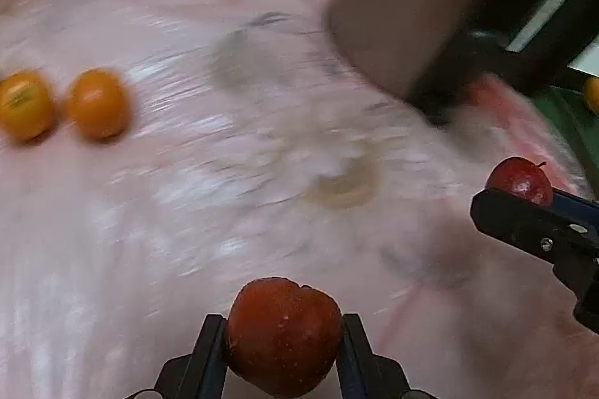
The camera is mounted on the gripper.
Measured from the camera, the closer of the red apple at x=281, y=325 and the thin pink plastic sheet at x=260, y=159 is the red apple.
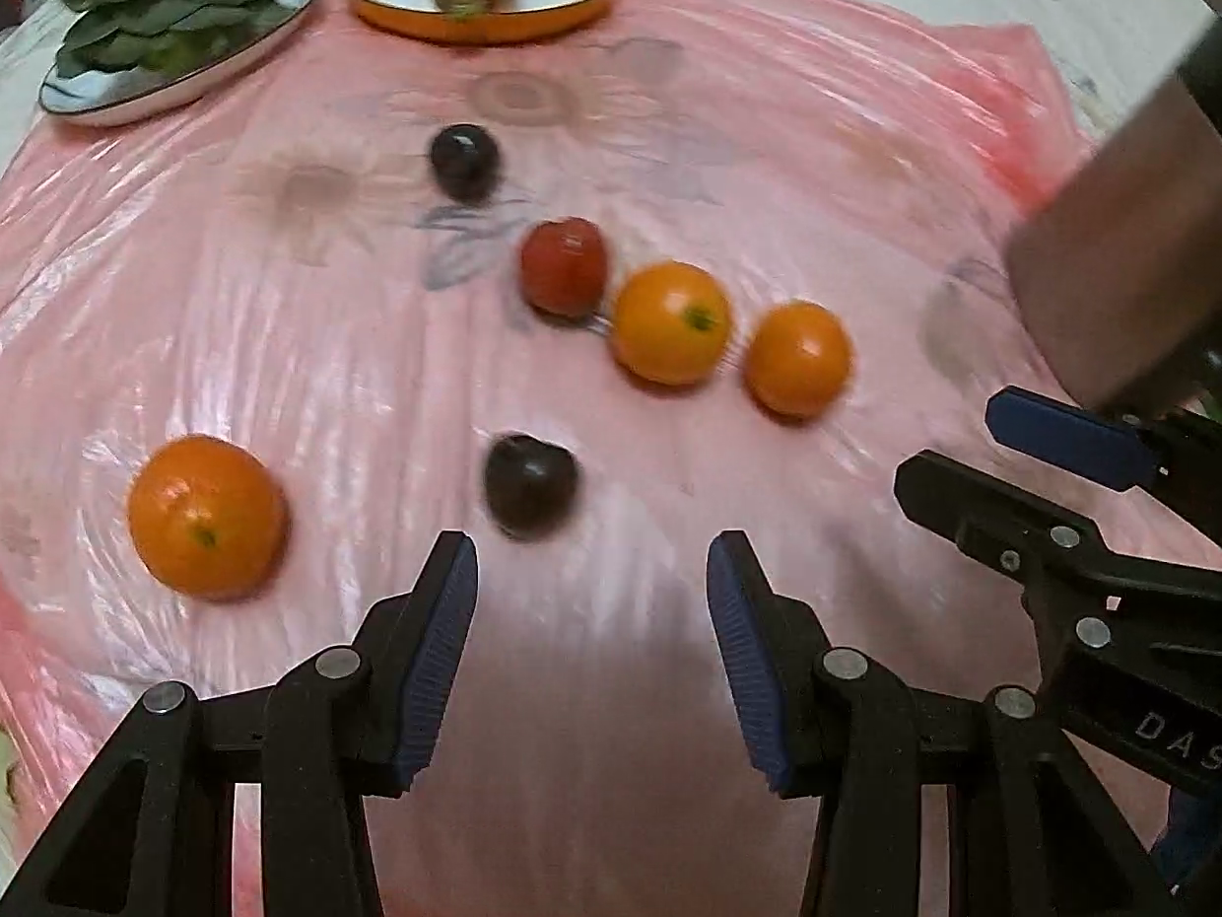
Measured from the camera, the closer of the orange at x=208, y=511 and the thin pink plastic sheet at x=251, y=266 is the orange.
